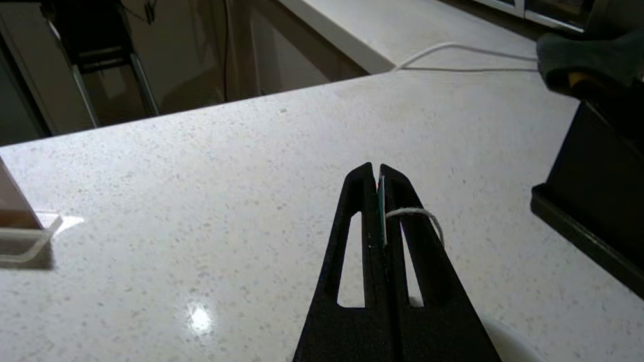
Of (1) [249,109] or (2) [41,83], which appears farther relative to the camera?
(2) [41,83]

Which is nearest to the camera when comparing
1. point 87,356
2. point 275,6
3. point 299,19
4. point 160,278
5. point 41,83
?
point 87,356

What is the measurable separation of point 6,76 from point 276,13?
105.7 centimetres

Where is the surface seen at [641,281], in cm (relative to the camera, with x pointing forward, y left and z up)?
(24.3, -19.6, -6.1)

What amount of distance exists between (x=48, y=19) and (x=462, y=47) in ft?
3.282

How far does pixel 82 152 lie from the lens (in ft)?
1.249

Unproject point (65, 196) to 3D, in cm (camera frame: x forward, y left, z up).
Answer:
(33.2, 19.9, -1.3)

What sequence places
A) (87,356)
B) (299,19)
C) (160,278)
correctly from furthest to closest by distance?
1. (299,19)
2. (160,278)
3. (87,356)

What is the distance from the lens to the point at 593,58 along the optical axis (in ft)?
1.469

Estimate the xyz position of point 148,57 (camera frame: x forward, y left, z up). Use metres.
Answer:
(1.510, 0.606, 0.433)

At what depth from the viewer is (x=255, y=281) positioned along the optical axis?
263 mm

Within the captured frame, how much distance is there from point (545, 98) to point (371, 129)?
0.209 metres

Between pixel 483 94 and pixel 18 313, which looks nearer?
pixel 18 313

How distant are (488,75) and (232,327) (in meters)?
0.417

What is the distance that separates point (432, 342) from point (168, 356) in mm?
193

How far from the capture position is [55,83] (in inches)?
59.39

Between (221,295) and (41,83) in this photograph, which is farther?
(41,83)

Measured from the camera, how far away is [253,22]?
1.186 meters

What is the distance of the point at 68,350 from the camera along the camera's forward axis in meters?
0.228

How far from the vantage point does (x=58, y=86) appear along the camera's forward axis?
151.8 cm

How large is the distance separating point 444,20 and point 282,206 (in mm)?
487

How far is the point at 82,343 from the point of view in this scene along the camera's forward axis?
0.759 ft

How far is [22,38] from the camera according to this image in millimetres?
1402
